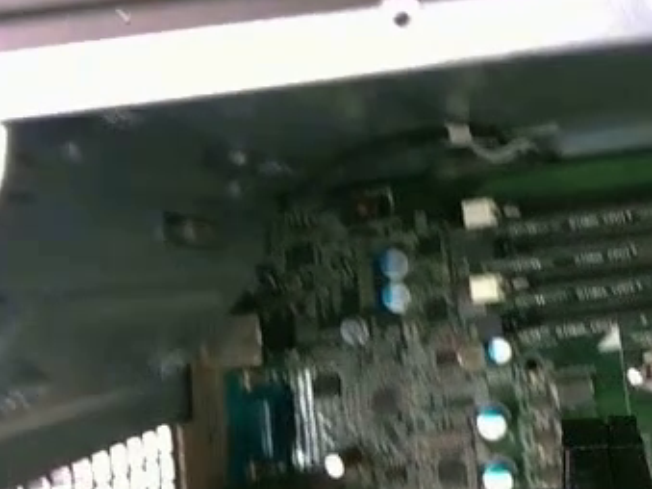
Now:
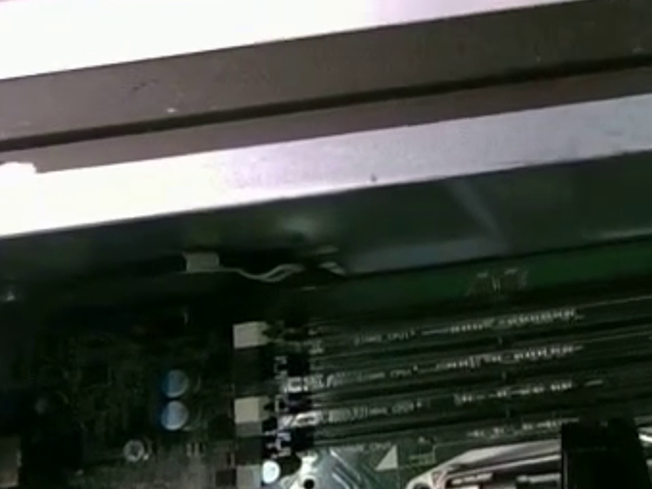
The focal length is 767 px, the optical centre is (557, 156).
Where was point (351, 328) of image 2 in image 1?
[570, 209]
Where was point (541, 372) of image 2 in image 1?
out of view
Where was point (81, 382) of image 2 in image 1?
[287, 264]
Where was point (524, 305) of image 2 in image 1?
out of view
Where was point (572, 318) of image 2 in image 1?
out of view
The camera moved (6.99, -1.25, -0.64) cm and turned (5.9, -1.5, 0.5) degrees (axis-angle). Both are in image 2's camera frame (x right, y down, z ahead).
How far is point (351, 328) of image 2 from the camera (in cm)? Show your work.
In image 1: (570, 209)
Lens distortion: small
Without the rotation = (570, 209) rotated by (-5.9, 1.5, -0.5) degrees = (591, 289)
Disparity in x = 591 - 351 = 240 px
Pixels from centre = 591 - 557 = 34 px
Depth = (focal length * move right - pixels from centre * move ahead) / disparity = (767 * 6.99 - 34 * (-0.64)) / 240 = (5361.33 - (-21.76)) / 240 = 5383.09 / 240 = 22.4 cm
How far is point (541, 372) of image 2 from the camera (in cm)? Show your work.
In image 1: out of view, so can't triangulate
Depth by eye ≈ 22.1 cm
